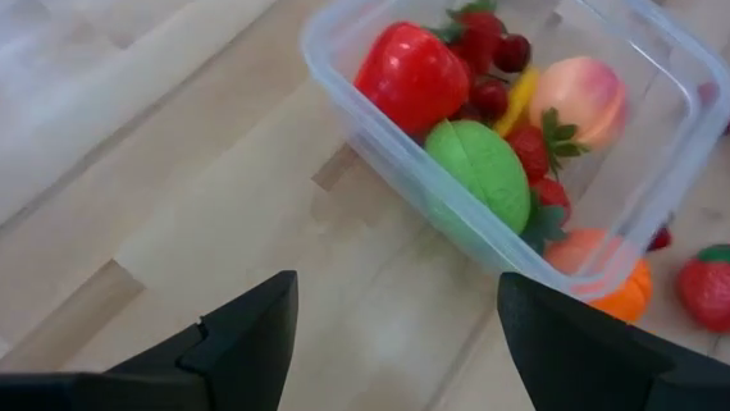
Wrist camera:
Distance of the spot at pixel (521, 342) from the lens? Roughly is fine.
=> I'd say 93 mm.
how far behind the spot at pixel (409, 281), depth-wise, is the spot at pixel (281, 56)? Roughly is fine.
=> About 34 mm further away.
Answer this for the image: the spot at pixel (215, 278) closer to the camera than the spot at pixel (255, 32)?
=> yes
